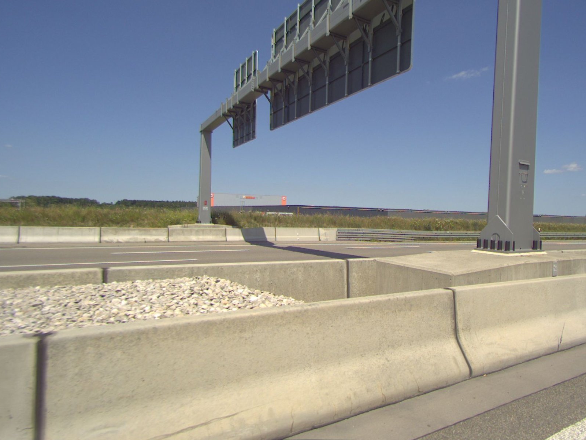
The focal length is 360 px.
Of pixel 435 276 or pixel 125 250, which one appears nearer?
pixel 435 276

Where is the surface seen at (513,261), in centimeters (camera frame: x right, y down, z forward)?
(321, 58, 507)

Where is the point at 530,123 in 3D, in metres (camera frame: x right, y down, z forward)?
(4.16, -1.63, 6.09)

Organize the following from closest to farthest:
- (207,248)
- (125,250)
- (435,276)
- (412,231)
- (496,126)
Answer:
(435,276) < (496,126) < (125,250) < (207,248) < (412,231)

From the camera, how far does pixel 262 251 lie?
1576 centimetres

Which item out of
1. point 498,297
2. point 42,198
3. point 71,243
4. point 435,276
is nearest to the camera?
point 498,297

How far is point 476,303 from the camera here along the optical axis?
12.9 ft

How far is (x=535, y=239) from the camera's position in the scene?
6.12 metres

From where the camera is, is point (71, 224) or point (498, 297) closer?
point (498, 297)

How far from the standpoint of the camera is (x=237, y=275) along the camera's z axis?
505 cm

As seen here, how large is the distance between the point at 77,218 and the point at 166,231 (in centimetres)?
563

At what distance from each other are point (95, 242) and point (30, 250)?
458 cm

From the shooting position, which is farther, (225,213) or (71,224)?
(225,213)

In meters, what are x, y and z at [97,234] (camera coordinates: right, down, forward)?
(-10.77, 0.78, 20.56)

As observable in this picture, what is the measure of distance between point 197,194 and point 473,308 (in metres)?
22.9

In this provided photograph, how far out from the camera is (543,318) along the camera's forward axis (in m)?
4.49

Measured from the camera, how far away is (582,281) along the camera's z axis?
16.7 ft

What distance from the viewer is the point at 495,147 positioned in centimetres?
589

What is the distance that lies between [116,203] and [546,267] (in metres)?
25.0

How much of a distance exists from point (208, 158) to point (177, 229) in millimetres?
5575

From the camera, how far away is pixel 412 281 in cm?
491

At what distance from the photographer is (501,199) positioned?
5.80 metres

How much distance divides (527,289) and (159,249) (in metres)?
14.4
